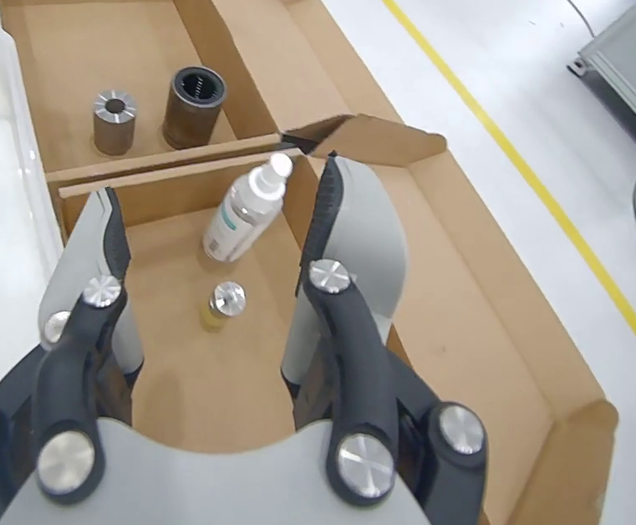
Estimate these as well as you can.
Q: Depth reading at the white plastic bottle at <239, 216>?
A: roughly 0.29 metres
Q: What's the z-distance of the spot at pixel <343, 95> from the camera?
A: roughly 0.54 metres
Q: Work out which of the spot at pixel <580, 4> and the spot at pixel <632, 2> is closer to the camera.
A: the spot at pixel <580, 4>
Q: Does the spot at pixel <460, 84> lie beyond 4 metres of the camera? (yes/no)
A: no
